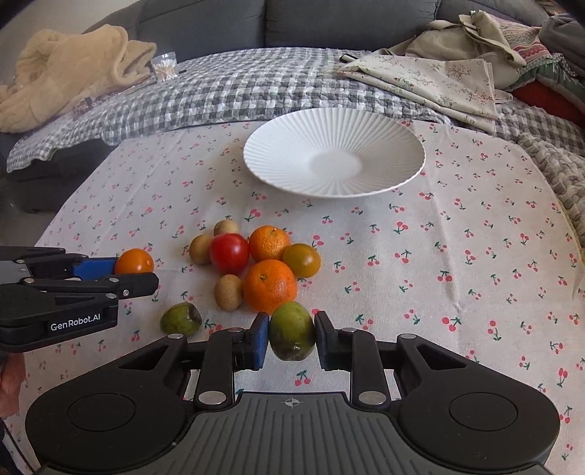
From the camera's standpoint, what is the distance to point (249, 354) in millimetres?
91

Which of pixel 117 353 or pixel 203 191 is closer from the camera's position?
pixel 117 353

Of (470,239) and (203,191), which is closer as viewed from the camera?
(470,239)

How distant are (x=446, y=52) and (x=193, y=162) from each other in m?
0.641

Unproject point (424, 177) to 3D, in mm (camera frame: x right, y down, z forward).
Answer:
(167, -97, 311)

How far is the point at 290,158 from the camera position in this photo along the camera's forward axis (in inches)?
13.12

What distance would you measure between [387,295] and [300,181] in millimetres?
158

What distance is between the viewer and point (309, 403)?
0.184 feet

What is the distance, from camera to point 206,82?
0.466m

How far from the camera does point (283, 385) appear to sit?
18.0cm

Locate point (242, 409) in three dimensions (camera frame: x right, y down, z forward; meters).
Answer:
(-0.011, 0.035, 0.054)

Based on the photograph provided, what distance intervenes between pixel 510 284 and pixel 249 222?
27.8 centimetres

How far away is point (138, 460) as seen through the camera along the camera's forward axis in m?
0.033

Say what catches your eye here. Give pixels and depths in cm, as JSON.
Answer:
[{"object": "green fruit", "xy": [291, 331], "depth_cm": 12.1}, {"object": "empty plate", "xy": [278, 139], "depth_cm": 34.3}]

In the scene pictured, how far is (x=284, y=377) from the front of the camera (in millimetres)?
184

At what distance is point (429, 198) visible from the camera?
0.286 metres

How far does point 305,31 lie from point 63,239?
0.884m

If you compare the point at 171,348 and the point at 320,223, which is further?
the point at 320,223
